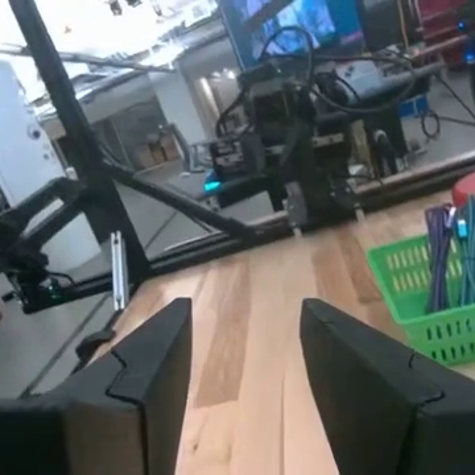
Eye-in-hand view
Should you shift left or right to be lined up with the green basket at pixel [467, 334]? Right.
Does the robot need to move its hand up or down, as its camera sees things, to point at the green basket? Down.
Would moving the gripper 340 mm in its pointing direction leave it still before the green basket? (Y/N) N.
